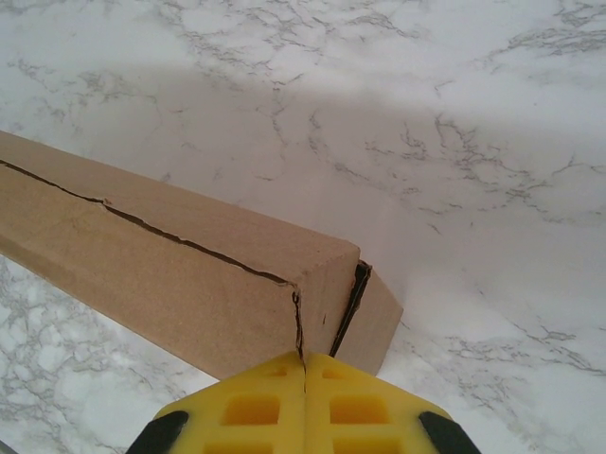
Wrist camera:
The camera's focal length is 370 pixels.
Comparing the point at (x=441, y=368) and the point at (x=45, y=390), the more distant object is the point at (x=45, y=390).
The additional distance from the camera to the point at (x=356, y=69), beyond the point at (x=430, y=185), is four centimetres.
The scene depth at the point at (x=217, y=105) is thirty-five centimetres.
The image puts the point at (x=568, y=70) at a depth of twenty-six centimetres.
